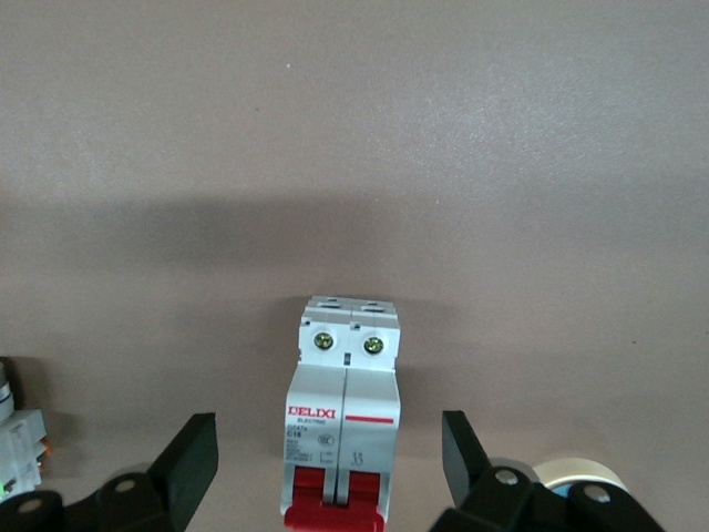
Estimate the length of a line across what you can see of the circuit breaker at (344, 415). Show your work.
True size ≈ 3.7 cm
Edge pixels: (285, 412), (398, 419)
Size in pixels = √((398 − 285)² + (419 − 412)²) = 113 px
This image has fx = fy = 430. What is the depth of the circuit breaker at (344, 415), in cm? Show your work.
Depth = focal length × true size / size in pixels = 430 × 3.7 / 113 = 14.1 cm
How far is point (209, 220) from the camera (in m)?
0.189
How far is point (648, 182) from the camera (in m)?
0.181
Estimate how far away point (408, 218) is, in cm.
18.7
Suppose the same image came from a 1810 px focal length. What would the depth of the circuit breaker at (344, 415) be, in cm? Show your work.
Depth = focal length × true size / size in pixels = 1810 × 3.7 / 113 = 59.3 cm
